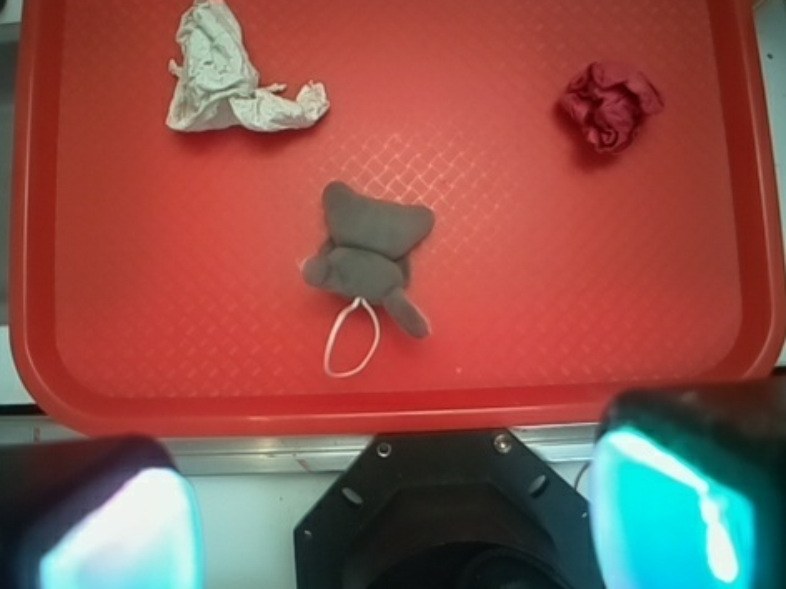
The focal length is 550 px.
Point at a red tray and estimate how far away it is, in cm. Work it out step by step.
Position in the image: (397, 386)
Edge pixels: (15, 171), (768, 143)
Apparent size = √((768 - 15)² + (171 - 143)²) = 754 px
True size ≈ 40.5 cm
Distance = focal length · true size / apparent size = 550 · 40.5 / 754 = 29.5 cm
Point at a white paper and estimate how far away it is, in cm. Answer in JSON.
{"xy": [232, 77], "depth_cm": 25.4}
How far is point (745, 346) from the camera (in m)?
0.288
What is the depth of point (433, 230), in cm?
29.2
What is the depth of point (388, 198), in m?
0.292
